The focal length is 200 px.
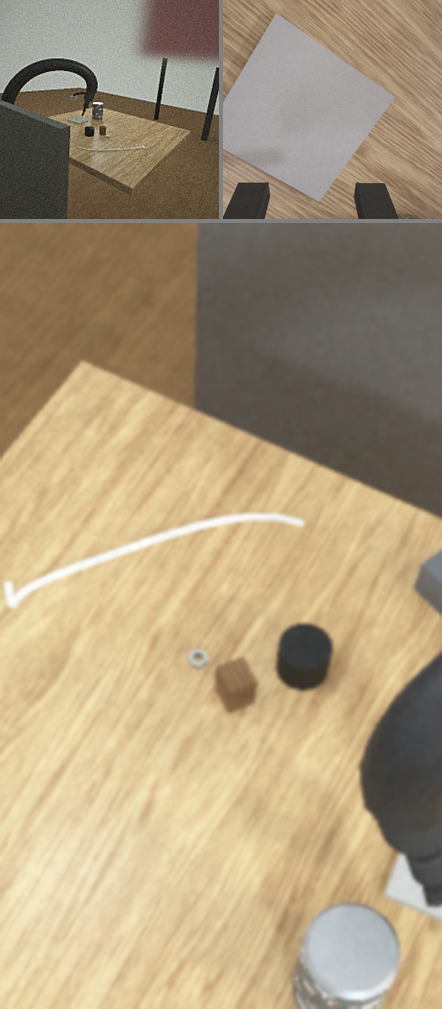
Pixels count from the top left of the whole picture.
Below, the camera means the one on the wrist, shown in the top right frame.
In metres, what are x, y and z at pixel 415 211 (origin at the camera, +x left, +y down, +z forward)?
(-0.067, 0.083, 0.163)

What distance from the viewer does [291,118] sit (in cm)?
12.8

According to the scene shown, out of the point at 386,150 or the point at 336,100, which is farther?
the point at 386,150

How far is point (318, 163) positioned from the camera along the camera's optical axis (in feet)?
0.448

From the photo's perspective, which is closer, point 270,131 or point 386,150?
point 270,131

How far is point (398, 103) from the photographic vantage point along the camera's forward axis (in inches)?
5.64

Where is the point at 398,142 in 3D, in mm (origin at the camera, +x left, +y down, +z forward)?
(-49, 24, 149)

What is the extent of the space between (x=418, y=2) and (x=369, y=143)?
10.0 cm

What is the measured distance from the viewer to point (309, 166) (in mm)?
136

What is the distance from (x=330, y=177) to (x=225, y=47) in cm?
11.2

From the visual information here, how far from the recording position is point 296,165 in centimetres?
13.5

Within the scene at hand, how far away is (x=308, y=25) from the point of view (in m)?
0.126

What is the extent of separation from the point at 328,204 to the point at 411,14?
14.9 centimetres

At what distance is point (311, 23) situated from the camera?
12.6cm

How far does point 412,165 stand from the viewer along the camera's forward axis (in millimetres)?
155

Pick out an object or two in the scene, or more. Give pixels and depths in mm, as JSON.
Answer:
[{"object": "tile", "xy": [297, 110], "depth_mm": 127}]

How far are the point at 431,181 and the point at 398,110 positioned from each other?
0.215ft
